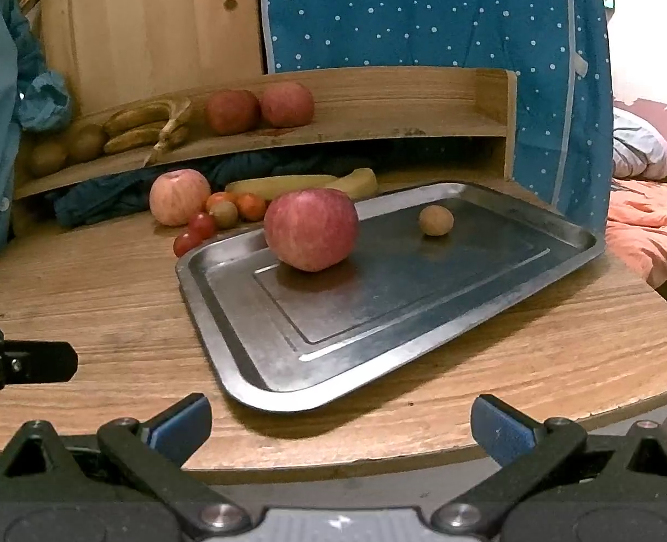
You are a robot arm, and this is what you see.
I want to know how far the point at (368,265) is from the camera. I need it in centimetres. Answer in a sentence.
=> From the lens, the point at (368,265) is about 29.4cm away.
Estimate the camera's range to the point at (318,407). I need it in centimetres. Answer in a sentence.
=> In this image, the depth of the point at (318,407) is roughly 16.5cm.
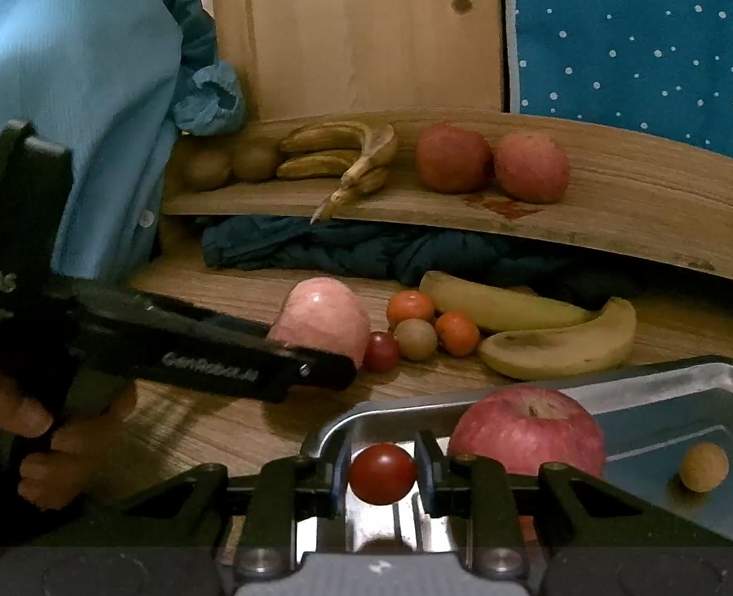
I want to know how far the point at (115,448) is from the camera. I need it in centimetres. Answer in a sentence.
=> From the lens, the point at (115,448) is about 21.0cm away.
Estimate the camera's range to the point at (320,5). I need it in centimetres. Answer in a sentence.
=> In this image, the depth of the point at (320,5) is roughly 37.1cm.
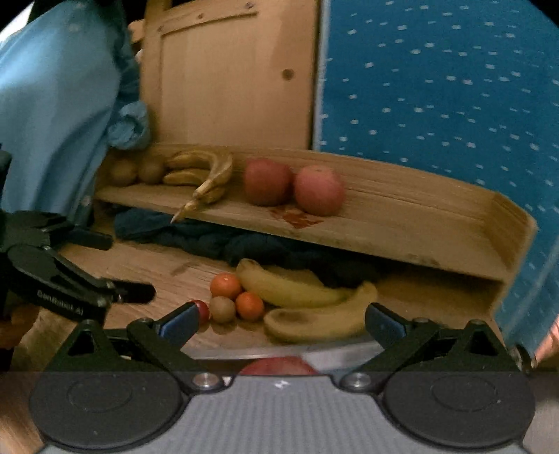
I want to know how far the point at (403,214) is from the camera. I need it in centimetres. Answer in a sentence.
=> From the lens, the point at (403,214) is about 32.3cm away.
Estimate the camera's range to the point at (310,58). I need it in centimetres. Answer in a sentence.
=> In this image, the depth of the point at (310,58) is roughly 29.0cm.
